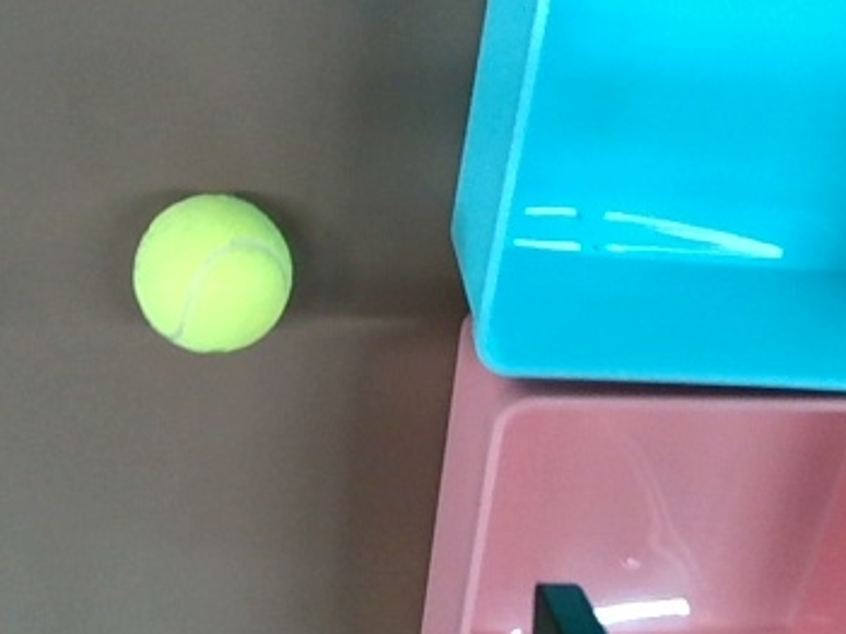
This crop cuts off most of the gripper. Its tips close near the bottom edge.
[request] Next target the ball: what gripper-frame move gets the fingertips there in m? Positive means right and down and forward.
[reply] (-0.033, -0.038, +0.211)
[request] How far should the hand move laterally to line up with the blue bin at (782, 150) in m? Use signs: + is right.
[reply] +0.222
[request] Tell me whether the jaws would still fall short of the blue bin once pushed 0.6 meters along their axis.
[reply] No
[request] In the gripper's frame, where vertically is the blue bin compared with the gripper's line of pointing in m? Positive means down.
[reply] -0.081
